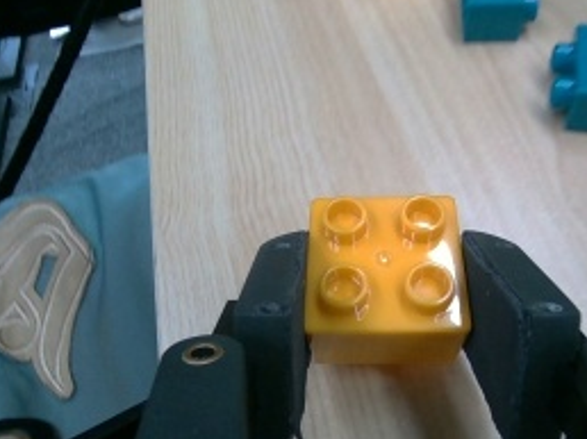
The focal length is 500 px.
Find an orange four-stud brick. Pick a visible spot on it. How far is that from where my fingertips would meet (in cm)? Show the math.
Where the fingertips would meet: pixel (383, 281), depth ≈ 11.2 cm
Orange four-stud brick: pixel (385, 278), depth ≈ 8.6 cm
Forward = object depth - fingertip depth = 8.6 - 11.2 = -2.6 cm
Right of the fingertips ≈ -0.2 cm
Down from the fingertips ≈ -0.2 cm
Total distance = sqrt(forward^2 + right^2 + down^2) = sqrt((-2.6)^2 + (-0.2)^2 + (-0.2)^2) = 2.6 cm
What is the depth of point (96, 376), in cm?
19.6
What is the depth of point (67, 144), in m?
1.12
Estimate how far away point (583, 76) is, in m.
0.14
